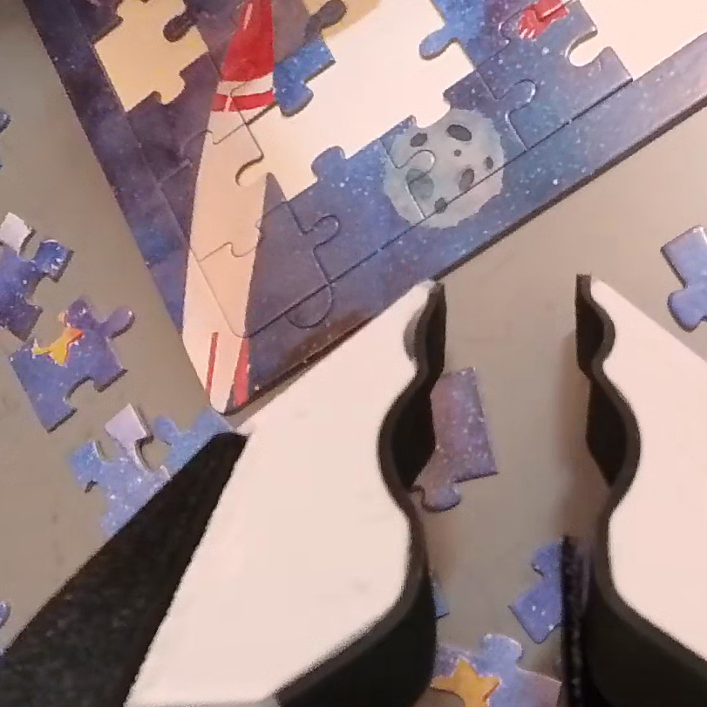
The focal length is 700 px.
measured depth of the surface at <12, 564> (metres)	0.231
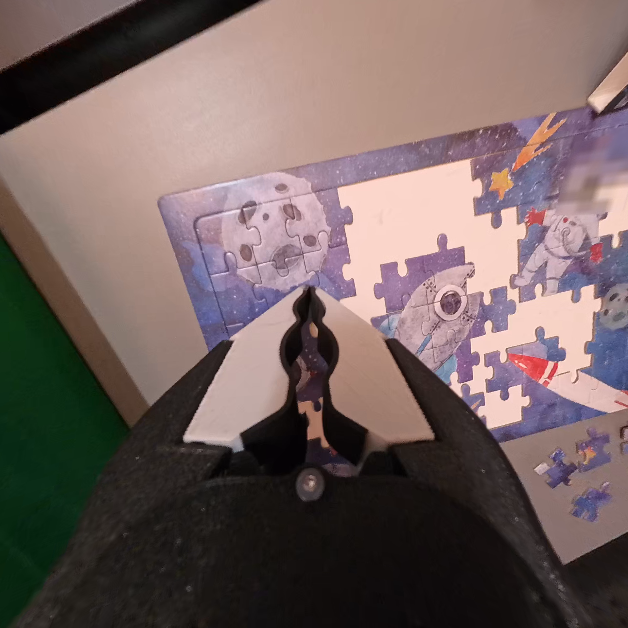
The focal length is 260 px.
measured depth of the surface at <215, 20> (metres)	0.128
